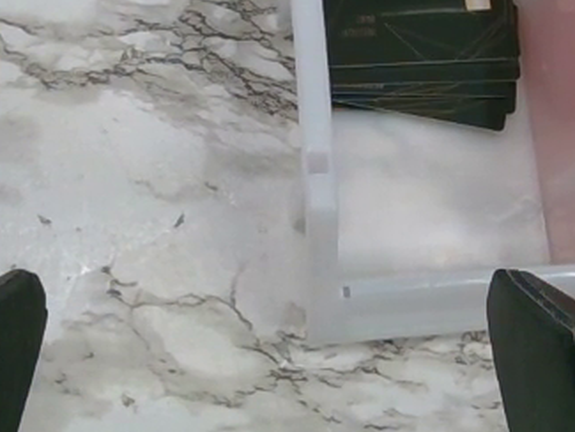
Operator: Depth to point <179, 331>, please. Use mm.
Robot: 314 millimeters
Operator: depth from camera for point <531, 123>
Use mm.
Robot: 334 millimeters
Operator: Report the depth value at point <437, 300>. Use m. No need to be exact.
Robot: 0.28 meters
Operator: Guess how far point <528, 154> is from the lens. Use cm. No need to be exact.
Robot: 33 centimeters
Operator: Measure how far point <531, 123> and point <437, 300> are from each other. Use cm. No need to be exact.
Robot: 10 centimeters
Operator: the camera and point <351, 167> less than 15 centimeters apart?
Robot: nope
